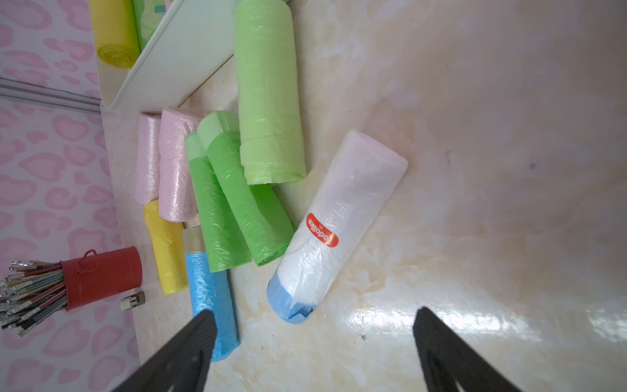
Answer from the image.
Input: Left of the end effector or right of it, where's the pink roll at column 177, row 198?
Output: left
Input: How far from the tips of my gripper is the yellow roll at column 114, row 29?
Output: 39.5 centimeters
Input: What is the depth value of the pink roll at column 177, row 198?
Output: 28.6 centimeters
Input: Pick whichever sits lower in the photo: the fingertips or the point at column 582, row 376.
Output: the point at column 582, row 376
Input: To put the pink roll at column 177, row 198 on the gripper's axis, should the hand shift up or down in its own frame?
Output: down
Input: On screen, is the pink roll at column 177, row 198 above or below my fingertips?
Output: above
